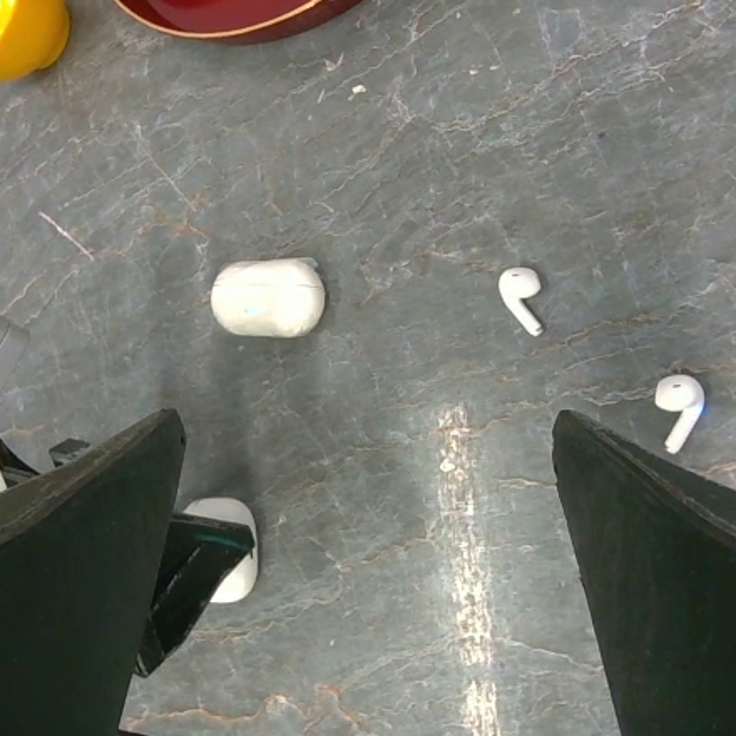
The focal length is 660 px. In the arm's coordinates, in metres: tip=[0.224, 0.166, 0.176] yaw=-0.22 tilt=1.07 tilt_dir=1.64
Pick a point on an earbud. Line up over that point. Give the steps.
Earbud: pixel (681, 393)
Going straight down, the gripper lands at: (537, 424)
Error right in the image ~ 0.060 m
Error up in the image ~ 0.011 m
Image right, in the arm's axes = (cos(yaw), sin(yaw)) = (cos(-0.22), sin(-0.22)) = (0.976, -0.218)
Image up, in the arm's axes = (-sin(yaw), cos(yaw)) = (0.218, 0.976)
Move = error right * image right + error up * image up = 0.060 * (0.976, -0.218) + 0.011 * (0.218, 0.976) = (0.061, -0.002) m
Goal = tip + move = (0.224, 0.166) + (0.061, -0.002) = (0.285, 0.164) m
Distance to move = sqrt(0.061**2 + (-0.002)**2) = 0.061 m
Lined up before the move (within 0.02 m)? 0.061 >= 0.02, so no
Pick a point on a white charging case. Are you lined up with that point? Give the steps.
White charging case: pixel (275, 296)
Going straight down, the gripper lands at: (537, 424)
Error right in the image ~ -0.125 m
Error up in the image ~ 0.066 m
Image right, in the arm's axes = (cos(yaw), sin(yaw)) = (cos(-0.22), sin(-0.22)) = (0.976, -0.218)
Image up, in the arm's axes = (-sin(yaw), cos(yaw)) = (0.218, 0.976)
Move = error right * image right + error up * image up = -0.125 * (0.976, -0.218) + 0.066 * (0.218, 0.976) = (-0.108, 0.092) m
Goal = tip + move = (0.224, 0.166) + (-0.108, 0.092) = (0.116, 0.258) m
Distance to move = sqrt((-0.108)**2 + 0.092**2) = 0.142 m
Lined up (within 0.02 m)? 0.142 >= 0.02, so no
